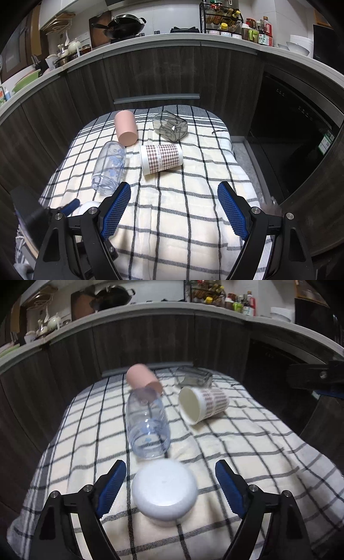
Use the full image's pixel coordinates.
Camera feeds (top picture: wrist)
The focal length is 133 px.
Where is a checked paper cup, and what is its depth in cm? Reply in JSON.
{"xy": [160, 159], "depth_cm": 27.7}
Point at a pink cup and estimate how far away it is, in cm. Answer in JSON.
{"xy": [126, 128], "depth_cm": 36.1}
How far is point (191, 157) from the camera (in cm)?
34.0
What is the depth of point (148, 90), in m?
0.777
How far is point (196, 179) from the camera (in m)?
0.292
